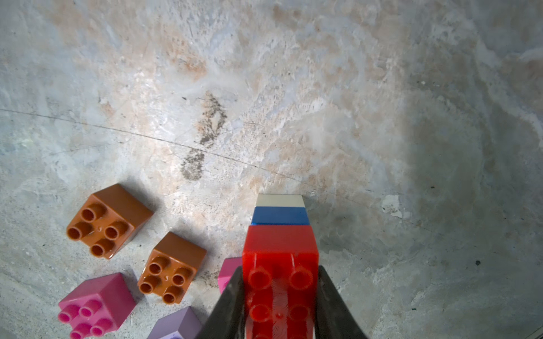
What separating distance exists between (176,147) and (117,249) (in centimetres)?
7.3

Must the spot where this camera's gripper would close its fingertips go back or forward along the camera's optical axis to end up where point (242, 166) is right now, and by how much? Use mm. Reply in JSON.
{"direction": "forward", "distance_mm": 35}

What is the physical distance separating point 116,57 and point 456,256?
27.0cm

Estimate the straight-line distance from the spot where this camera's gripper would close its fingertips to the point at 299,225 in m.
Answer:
0.026

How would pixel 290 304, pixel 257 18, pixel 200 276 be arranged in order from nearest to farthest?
pixel 290 304 → pixel 257 18 → pixel 200 276

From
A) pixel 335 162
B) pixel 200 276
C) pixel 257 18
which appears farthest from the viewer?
pixel 200 276

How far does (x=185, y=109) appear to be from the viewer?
12.1cm

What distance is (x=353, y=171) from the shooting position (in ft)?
0.433

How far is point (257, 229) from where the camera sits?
0.296 feet

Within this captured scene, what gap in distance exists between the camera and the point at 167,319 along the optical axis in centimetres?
15.5

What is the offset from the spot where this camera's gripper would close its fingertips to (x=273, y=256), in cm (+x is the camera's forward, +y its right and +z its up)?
(-2.0, -0.2, 1.8)

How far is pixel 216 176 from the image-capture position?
132 mm

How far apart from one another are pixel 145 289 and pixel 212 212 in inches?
2.45

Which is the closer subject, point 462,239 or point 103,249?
point 103,249

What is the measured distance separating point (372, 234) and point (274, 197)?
0.080m

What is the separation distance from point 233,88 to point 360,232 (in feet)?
0.427

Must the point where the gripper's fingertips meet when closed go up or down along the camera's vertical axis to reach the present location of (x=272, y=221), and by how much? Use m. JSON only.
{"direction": "up", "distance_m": 0.024}

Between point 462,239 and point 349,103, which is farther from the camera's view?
point 462,239

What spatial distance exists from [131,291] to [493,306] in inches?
11.86

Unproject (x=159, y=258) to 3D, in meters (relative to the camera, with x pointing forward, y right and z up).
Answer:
(0.123, -0.076, -0.055)

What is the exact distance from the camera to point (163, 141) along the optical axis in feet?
0.414

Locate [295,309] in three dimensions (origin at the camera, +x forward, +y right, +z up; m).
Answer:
(0.079, 0.008, -0.055)

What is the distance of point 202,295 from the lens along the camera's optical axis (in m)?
0.156

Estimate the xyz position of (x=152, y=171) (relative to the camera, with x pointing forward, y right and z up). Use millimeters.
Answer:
(131, -86, -3)

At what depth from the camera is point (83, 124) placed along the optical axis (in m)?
0.123

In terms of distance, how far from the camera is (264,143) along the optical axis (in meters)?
0.127

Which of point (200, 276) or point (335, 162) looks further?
point (200, 276)
